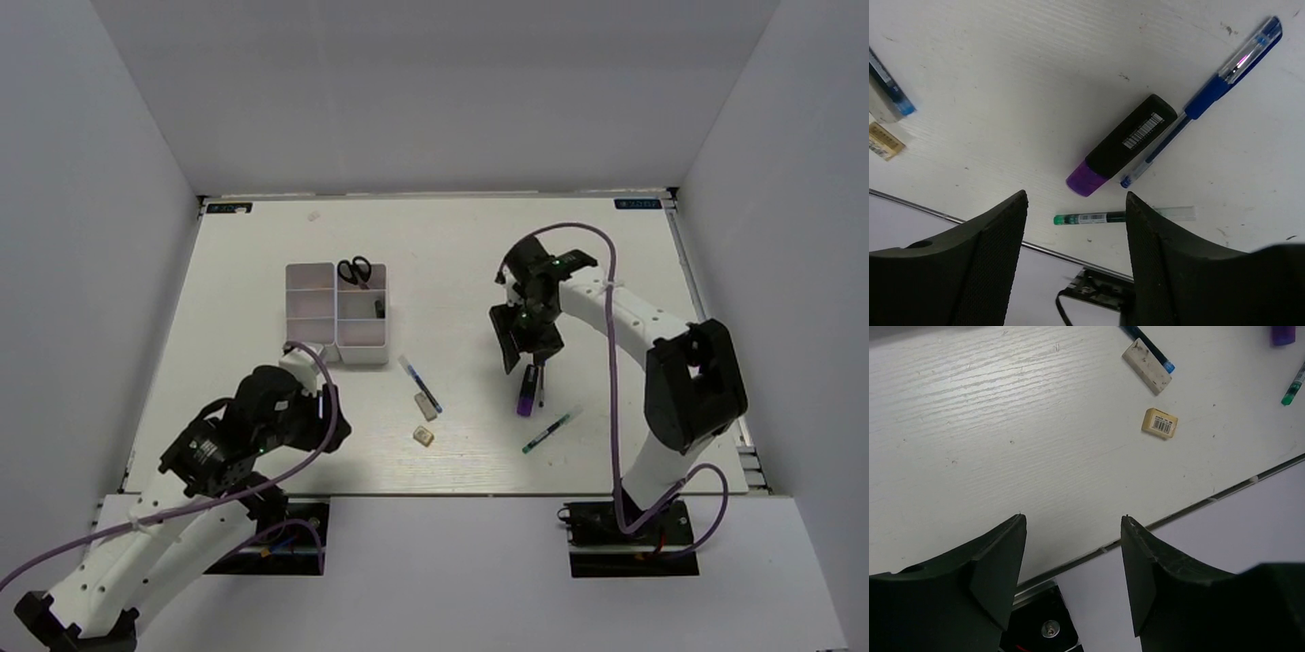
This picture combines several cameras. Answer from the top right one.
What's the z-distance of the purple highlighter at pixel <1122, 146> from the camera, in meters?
approx. 0.191 m
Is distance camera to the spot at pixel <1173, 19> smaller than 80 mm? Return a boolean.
false
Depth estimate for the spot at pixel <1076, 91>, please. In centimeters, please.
approx. 18.4 cm
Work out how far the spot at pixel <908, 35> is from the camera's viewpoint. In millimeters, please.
approx. 176 mm
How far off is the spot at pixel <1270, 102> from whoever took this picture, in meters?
approx. 0.166 m
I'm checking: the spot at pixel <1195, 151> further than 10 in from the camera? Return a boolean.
false
